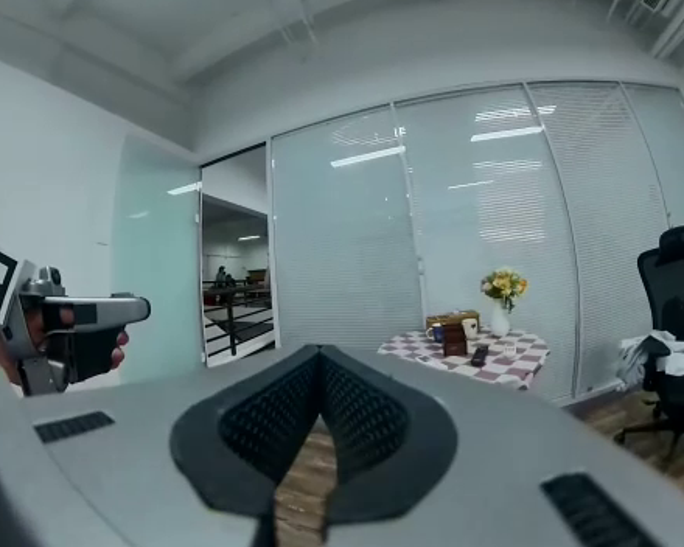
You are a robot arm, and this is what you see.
Q: Compute the depth of point 179,236 in camera coordinates. Measure in feet.
A: Approximately 6.0 ft
Q: How far from point 179,236 is point 347,258? Measure in feet.
A: Approximately 5.1 ft
Q: Where along the depth axis is point 185,324, counting from the camera? Measure in feet.
A: Approximately 6.3 ft
Q: is the camera less than 12 ft away from point 162,196
(yes/no)
A: Yes
Q: Tell me the distance from the viewpoint to point 347,258. Measure in feet.
A: Approximately 5.4 ft
Q: Along the viewing direction, how far away is point 176,305? Measure in feet.
A: Approximately 6.0 ft
Q: Could you estimate how far point 277,229 is from the camera? Measure in feet.
A: Approximately 5.8 ft
Q: How far does point 383,17 lie from the point of view of this shot? Measure in feet.
A: Approximately 4.6 ft
